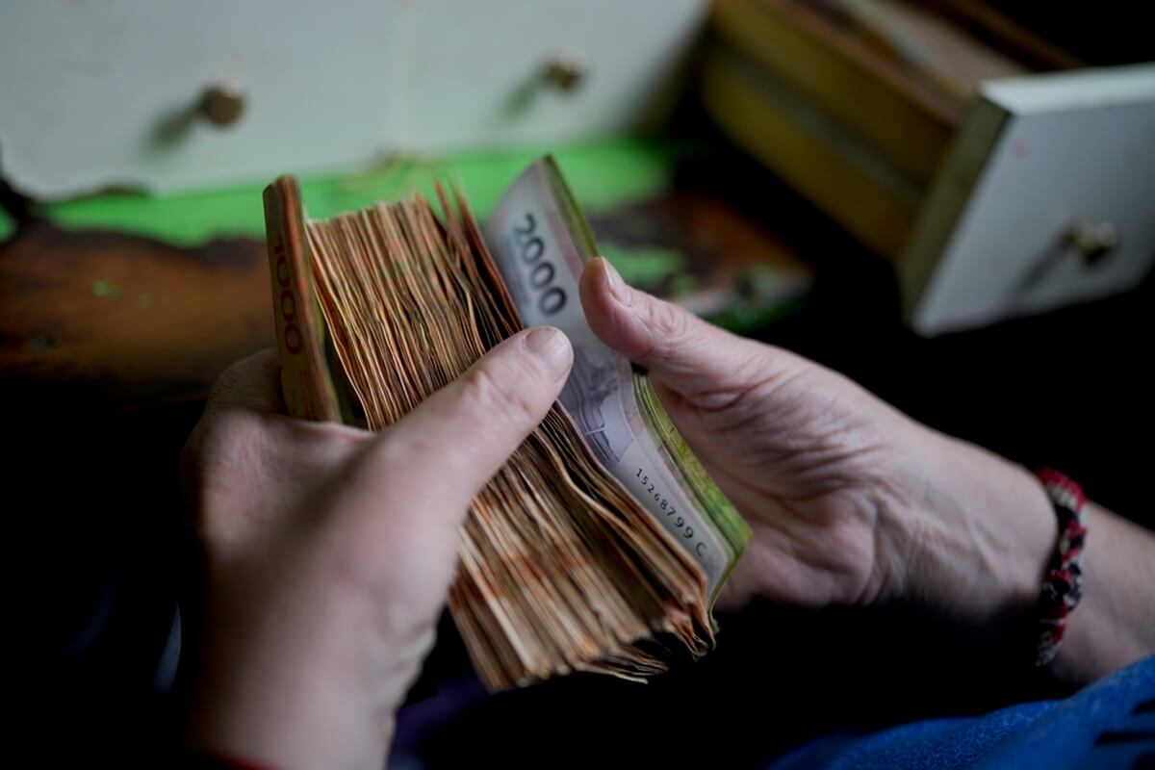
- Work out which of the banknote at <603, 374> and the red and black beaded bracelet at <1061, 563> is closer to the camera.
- the banknote
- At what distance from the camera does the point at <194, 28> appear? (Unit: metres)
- 0.413 m
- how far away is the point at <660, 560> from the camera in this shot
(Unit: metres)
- 0.280 m
